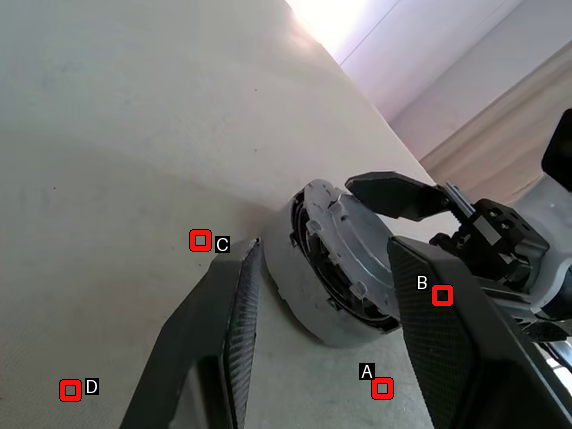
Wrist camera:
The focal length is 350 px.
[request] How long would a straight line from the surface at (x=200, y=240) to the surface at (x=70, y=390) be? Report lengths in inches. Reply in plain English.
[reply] Straight-line distance, the surface at (x=200, y=240) to the surface at (x=70, y=390): 3.3 inches.
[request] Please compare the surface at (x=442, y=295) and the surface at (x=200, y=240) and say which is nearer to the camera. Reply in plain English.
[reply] In the depth comparison of the surface at (x=442, y=295) and the surface at (x=200, y=240), the closer one is the surface at (x=442, y=295).
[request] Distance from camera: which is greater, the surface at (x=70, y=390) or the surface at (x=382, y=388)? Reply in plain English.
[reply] Of the surface at (x=70, y=390) and the surface at (x=382, y=388), the one sitting further away is the surface at (x=382, y=388).
